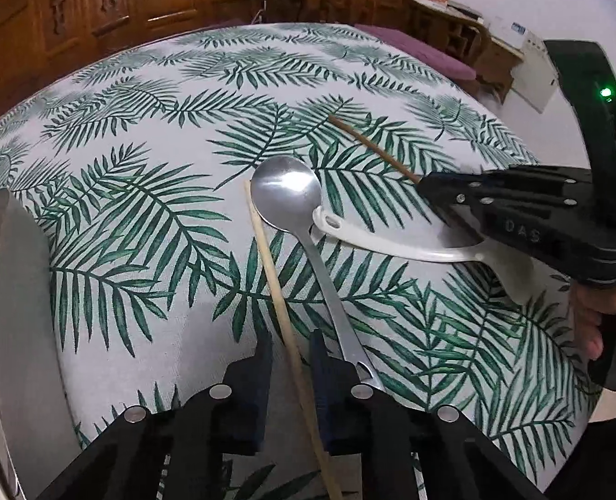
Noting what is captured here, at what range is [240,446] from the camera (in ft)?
0.196

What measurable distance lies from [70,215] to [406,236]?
241 mm

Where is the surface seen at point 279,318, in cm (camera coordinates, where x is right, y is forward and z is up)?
(-1.4, 13.4, -3.3)

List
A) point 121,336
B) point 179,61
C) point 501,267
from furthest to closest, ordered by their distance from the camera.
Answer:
point 179,61 → point 501,267 → point 121,336

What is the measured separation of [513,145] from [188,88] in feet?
1.379

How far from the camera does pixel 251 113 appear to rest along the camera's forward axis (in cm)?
23.3

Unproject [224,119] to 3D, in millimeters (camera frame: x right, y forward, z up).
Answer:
(-72, 224, 117)

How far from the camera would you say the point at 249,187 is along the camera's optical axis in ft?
0.590

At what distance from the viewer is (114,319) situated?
121 millimetres

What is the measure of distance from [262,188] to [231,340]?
86 mm

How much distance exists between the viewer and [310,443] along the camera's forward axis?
10.4cm

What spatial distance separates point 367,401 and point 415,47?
119.8cm

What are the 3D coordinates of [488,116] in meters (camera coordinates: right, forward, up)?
(0.273, 0.326, 0.204)

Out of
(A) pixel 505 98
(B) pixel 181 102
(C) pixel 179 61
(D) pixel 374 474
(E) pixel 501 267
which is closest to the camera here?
(D) pixel 374 474

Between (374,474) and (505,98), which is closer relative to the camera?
(374,474)

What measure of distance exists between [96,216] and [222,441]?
175 mm

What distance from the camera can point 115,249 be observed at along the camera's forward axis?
14.3 centimetres

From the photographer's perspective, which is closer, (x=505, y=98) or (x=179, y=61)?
(x=179, y=61)

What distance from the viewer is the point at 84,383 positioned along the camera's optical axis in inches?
3.91

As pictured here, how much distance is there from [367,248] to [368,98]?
205mm

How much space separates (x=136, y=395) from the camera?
10.3 centimetres

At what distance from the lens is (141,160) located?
189 mm
